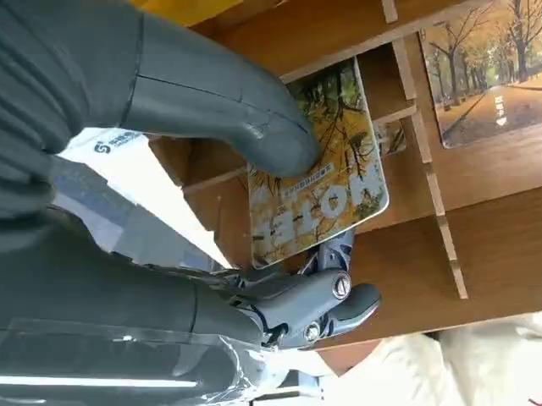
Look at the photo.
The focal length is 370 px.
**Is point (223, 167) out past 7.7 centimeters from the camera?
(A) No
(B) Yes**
(B)

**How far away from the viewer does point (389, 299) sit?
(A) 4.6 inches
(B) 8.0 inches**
(B)

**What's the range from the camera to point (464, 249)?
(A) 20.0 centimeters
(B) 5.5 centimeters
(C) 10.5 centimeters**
(A)

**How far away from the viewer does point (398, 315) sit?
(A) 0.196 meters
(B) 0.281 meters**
(A)

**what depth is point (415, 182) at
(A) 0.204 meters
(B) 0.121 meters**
(A)

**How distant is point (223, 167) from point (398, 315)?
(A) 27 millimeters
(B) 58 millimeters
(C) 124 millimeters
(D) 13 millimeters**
(C)

